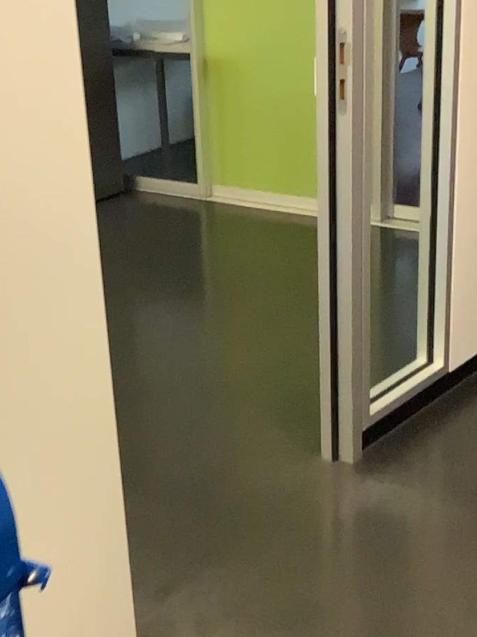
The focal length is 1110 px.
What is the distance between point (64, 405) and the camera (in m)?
1.89

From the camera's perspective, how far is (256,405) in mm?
3360

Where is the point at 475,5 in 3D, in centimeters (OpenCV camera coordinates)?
(64, -85, 307)

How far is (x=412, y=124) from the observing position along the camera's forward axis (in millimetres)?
3133

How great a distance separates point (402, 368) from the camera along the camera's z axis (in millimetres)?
3297

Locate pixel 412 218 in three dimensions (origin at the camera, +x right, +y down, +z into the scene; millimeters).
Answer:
(492, -283, 3187)

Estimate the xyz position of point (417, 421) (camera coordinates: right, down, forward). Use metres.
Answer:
(0.51, 0.29, 3.22)

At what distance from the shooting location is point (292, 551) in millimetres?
2601

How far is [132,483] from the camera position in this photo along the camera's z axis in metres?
2.93

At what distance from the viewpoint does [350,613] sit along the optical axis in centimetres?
237

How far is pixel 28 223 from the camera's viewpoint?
67.8 inches

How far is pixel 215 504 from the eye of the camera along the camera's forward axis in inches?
111
